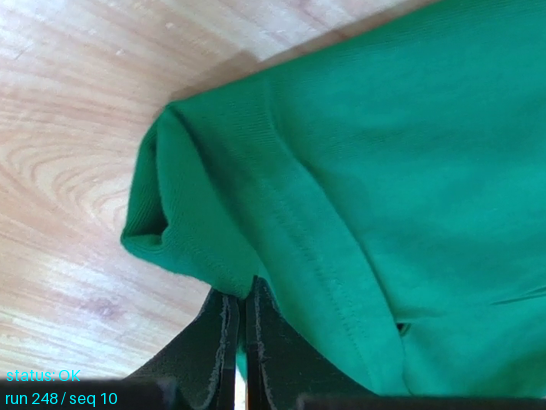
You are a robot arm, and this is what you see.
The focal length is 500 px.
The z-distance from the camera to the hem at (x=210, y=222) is 0.154 m.
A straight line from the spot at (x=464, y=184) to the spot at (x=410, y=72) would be 0.051 m long.
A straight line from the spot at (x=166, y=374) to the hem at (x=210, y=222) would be 0.082 m long.
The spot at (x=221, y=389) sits 0.069 m from the camera.
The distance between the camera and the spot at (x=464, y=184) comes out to 0.183 m.
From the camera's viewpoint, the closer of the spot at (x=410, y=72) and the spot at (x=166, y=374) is the spot at (x=166, y=374).
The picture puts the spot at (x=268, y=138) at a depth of 0.160 m.
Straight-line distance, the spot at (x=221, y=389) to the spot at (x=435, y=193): 0.136 m.
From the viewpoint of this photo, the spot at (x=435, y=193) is 0.184 m away.
